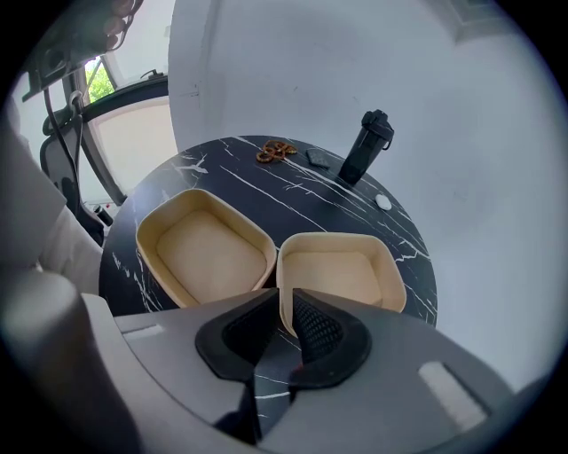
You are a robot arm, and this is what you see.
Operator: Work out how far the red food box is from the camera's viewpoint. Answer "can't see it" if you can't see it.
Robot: can't see it
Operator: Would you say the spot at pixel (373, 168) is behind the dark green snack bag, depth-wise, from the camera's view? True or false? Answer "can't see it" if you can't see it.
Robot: can't see it
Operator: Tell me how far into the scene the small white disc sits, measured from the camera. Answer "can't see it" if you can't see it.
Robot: 13.6 inches
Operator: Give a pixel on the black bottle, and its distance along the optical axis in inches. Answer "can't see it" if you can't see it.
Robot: (366, 144), 11.6 inches
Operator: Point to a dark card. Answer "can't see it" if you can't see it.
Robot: (316, 159)
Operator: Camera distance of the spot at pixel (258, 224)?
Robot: 8.7 inches
